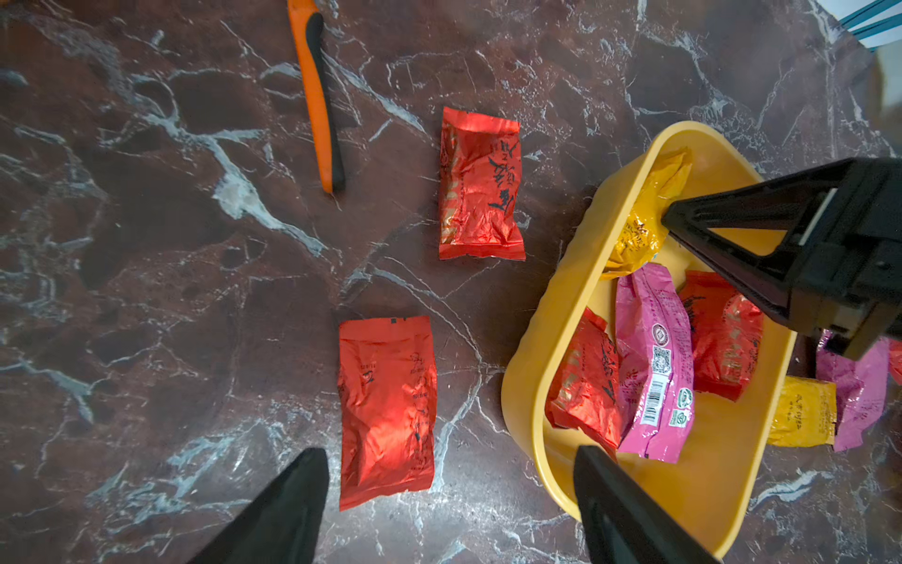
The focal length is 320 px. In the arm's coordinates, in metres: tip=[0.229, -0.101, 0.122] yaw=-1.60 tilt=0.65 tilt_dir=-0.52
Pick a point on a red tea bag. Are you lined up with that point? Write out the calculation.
Red tea bag: pixel (386, 374)
Going straight down, the gripper lands at: (397, 392)
Error right in the picture ≈ -0.005 m
Error up in the picture ≈ 0.008 m
Picture right, in the arm's axes = (cos(yaw), sin(yaw)) = (cos(-1.60), sin(-1.60)) = (-0.029, -1.000)
Picture up, in the arm's axes = (-sin(yaw), cos(yaw)) = (1.000, -0.029)
Move = error right × picture right + error up × picture up = -0.005 × (-0.029, -1.000) + 0.008 × (1.000, -0.029) = (0.008, 0.005) m
Goal = tip + move = (0.229, -0.101) + (0.008, 0.005) = (0.237, -0.096) m
Length of the move = √(0.008² + 0.005²) = 0.009 m
Lined up (within 0.02 m)? 0.009 < 0.02, so yes
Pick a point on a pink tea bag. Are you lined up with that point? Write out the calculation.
Pink tea bag: pixel (653, 320)
Going straight down, the gripper lands at: (397, 392)
Error right in the picture ≈ 0.176 m
Error up in the picture ≈ 0.036 m
Picture right, in the arm's axes = (cos(yaw), sin(yaw)) = (cos(-1.60), sin(-1.60)) = (-0.029, -1.000)
Picture up, in the arm's axes = (-sin(yaw), cos(yaw)) = (1.000, -0.029)
Move = error right × picture right + error up × picture up = 0.176 × (-0.029, -1.000) + 0.036 × (1.000, -0.029) = (0.031, -0.177) m
Goal = tip + move = (0.229, -0.101) + (0.031, -0.177) = (0.260, -0.278) m
Length of the move = √(0.031² + (-0.177)²) = 0.180 m
Lined up (within 0.02 m)? 0.180 ≥ 0.02, so no
